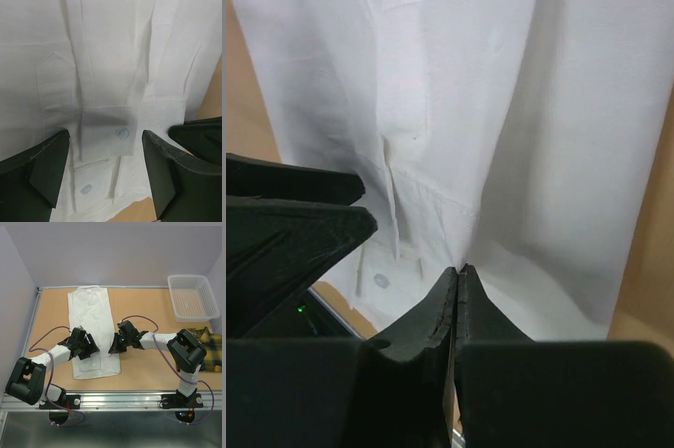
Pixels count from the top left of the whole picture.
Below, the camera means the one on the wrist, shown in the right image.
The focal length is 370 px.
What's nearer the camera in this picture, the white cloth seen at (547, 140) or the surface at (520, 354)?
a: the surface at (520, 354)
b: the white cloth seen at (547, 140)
a
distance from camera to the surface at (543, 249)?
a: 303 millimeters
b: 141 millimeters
b
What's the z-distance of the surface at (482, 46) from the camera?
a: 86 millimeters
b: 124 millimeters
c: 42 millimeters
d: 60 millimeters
b
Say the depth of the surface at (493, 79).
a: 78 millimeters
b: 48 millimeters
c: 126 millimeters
c
